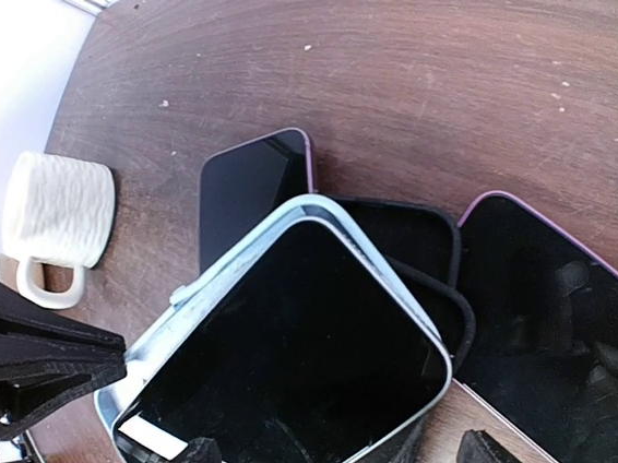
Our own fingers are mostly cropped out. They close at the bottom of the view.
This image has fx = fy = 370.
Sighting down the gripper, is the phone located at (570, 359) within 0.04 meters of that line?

no

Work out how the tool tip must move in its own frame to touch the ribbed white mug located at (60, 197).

It's 21.7 centimeters to the left, 3.8 centimeters up and 17.3 centimeters forward in the gripper's frame.

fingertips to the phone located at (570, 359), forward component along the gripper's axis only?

2.7 centimeters from the fingertips.

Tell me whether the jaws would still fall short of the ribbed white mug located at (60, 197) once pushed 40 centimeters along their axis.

no

